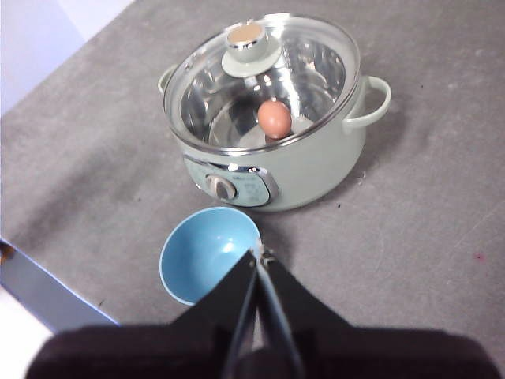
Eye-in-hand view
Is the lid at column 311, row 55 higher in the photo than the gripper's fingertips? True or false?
true
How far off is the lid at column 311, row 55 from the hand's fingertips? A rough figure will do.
approx. 385 mm
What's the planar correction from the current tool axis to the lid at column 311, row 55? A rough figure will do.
right 68 mm; up 65 mm
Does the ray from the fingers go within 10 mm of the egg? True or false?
false
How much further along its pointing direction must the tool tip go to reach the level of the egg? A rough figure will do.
approx. 337 mm
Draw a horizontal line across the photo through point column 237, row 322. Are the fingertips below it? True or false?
false
